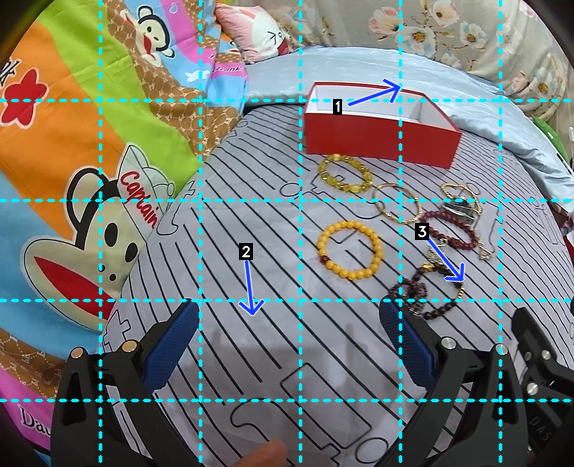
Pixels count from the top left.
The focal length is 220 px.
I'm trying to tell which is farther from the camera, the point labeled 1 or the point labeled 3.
The point labeled 1 sits farther back.

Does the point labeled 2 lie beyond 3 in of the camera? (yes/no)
yes

